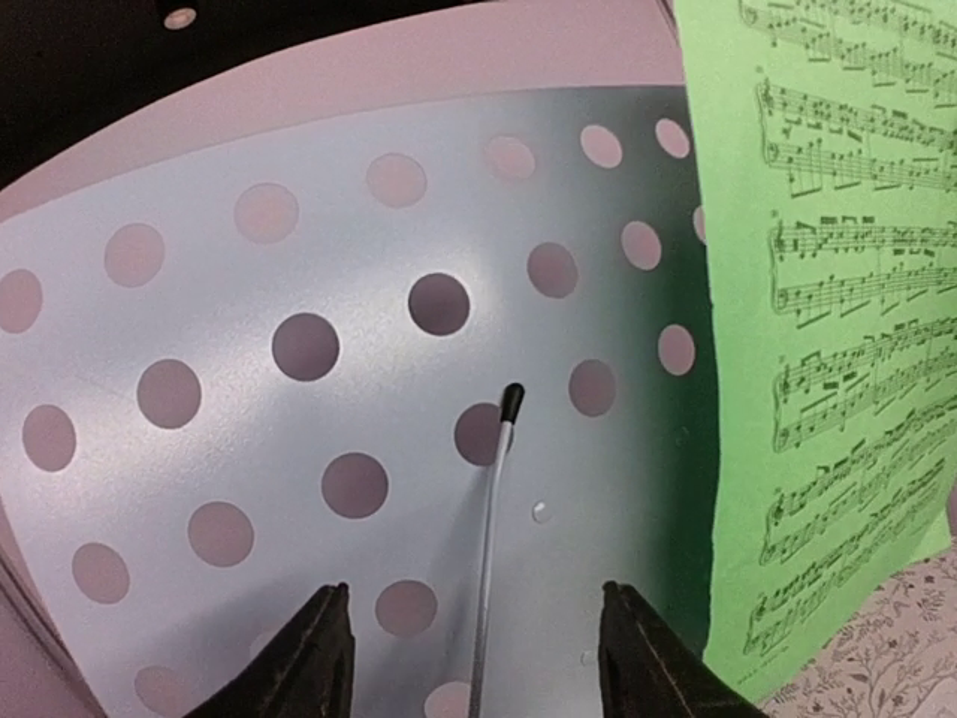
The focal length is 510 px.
How much should the hand move in the plane perpendicular to the gripper's axis to point right at the green sheet at (845, 246)? Reply in plain English.
Answer:
Translate 11.4cm to the right and 6.2cm up.
